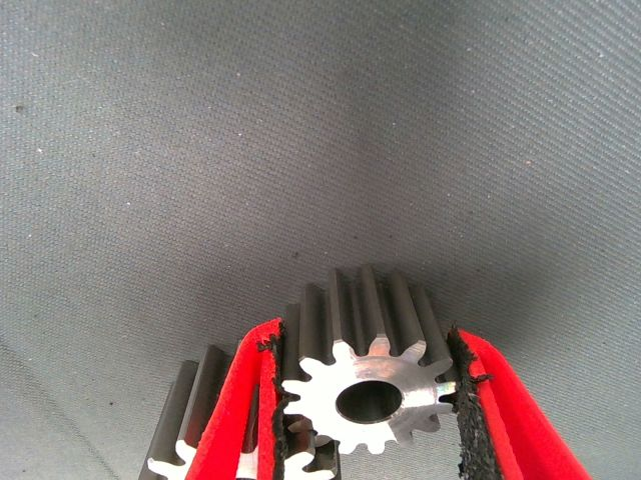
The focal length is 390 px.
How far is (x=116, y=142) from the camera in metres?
0.080

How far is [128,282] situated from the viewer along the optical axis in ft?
0.322

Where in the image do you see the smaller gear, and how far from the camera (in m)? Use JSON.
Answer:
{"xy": [366, 395], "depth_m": 0.090}

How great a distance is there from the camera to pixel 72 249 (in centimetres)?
9.2

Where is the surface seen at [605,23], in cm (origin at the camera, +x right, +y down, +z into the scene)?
(5.4, -4.3, 7.5)

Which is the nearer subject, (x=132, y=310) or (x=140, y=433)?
(x=132, y=310)

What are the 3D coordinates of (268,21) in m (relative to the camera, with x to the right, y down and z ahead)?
(-0.011, -0.041, 0.071)

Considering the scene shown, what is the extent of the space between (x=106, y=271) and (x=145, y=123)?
40 mm

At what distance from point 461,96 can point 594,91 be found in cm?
2.9

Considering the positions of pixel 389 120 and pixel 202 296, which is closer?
pixel 389 120

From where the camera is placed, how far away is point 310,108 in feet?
0.260

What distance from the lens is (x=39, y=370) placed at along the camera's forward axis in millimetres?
113

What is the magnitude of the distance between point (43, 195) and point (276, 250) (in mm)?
53

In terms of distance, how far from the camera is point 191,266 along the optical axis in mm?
97

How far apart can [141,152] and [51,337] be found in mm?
63

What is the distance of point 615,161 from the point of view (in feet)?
0.295

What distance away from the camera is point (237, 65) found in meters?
0.074
